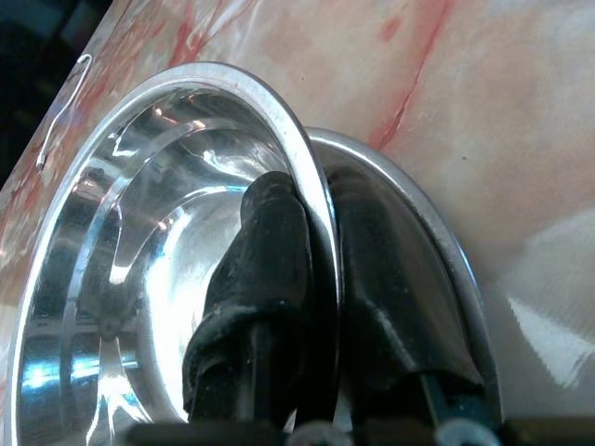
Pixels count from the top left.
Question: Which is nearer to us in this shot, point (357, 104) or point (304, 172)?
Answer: Point (304, 172).

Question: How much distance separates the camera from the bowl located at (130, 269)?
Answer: Around 163 millimeters.

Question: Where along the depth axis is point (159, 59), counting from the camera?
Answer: Around 374 millimeters.

